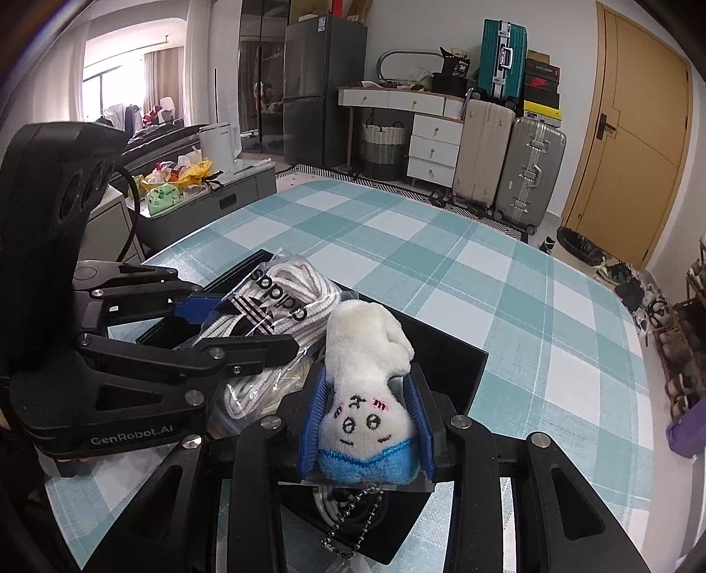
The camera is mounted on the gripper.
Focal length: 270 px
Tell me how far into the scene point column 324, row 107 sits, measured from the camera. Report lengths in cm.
167.6cm
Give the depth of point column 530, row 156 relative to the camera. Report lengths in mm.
1197mm
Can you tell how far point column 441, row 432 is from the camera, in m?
0.075m
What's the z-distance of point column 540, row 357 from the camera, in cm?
22.9cm
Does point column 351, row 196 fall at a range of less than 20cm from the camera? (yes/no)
no
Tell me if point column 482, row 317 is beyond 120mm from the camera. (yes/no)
yes
